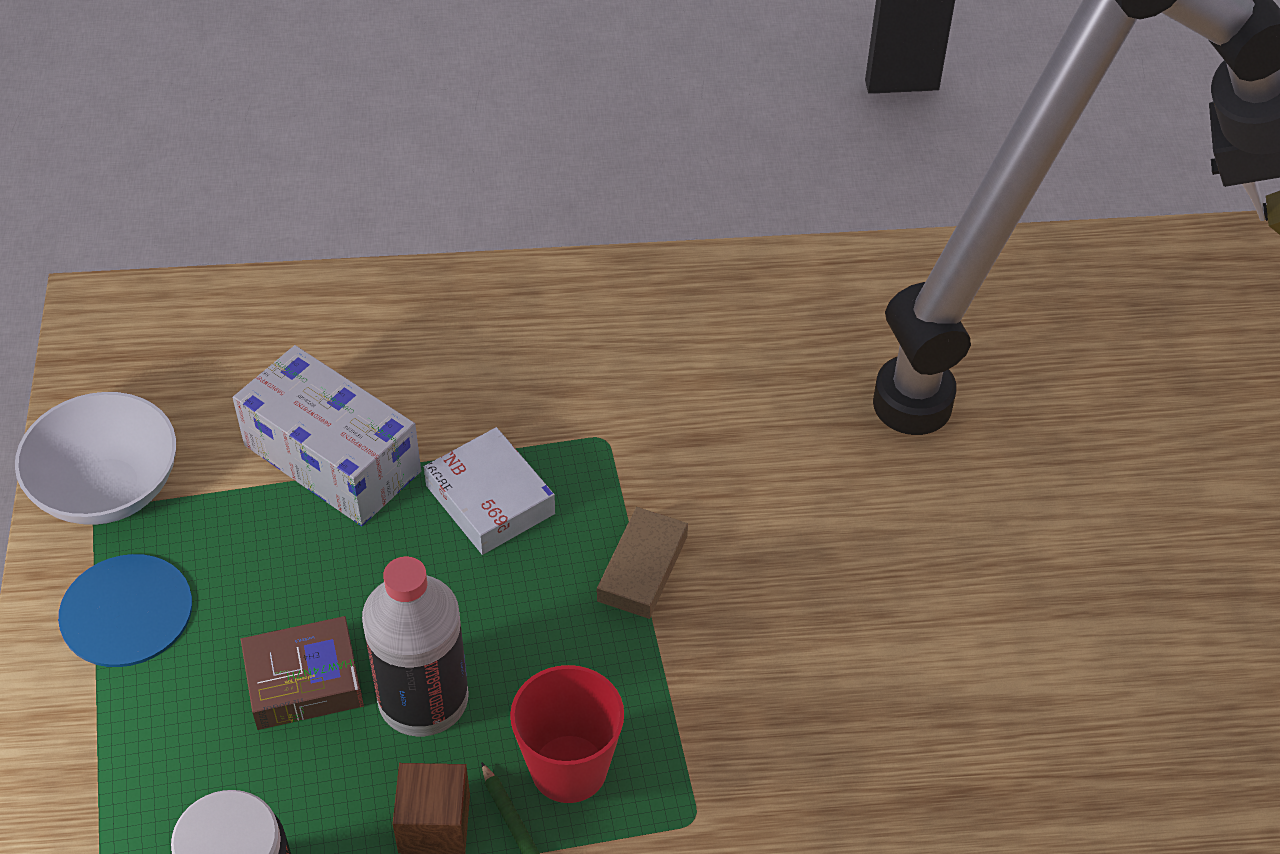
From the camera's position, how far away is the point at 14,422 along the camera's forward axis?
2.488m

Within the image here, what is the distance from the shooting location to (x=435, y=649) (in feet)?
4.429

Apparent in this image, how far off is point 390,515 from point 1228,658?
0.685 metres

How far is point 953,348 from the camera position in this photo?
60.96 inches

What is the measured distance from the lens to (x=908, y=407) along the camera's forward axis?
1.600 meters

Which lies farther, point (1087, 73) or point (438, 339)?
point (438, 339)

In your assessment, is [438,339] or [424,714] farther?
[438,339]

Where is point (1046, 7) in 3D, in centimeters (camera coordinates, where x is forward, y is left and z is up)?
(305.0, -65.8, 67.9)

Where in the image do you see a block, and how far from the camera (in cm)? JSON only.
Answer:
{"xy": [431, 808], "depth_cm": 134.4}

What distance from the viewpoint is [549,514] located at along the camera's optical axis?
156.2 centimetres

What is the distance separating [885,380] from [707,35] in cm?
150.0

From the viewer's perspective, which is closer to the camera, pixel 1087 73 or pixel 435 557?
pixel 1087 73

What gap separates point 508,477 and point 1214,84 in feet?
2.095

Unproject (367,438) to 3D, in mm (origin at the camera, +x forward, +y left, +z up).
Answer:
(1531, 221, -9)

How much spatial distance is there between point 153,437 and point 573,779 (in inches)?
19.41

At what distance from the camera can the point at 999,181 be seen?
1439 mm

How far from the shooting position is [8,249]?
2.684m

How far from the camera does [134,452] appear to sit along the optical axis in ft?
5.232
